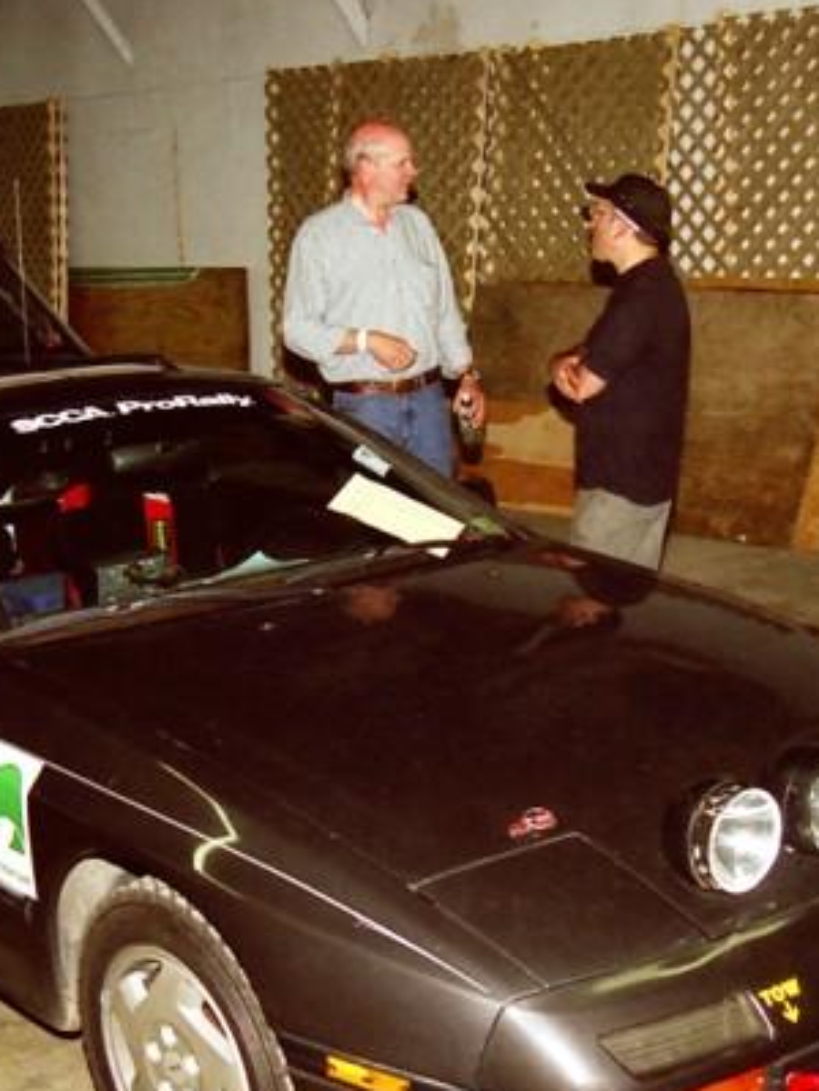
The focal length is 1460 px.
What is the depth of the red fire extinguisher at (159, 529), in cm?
351.0
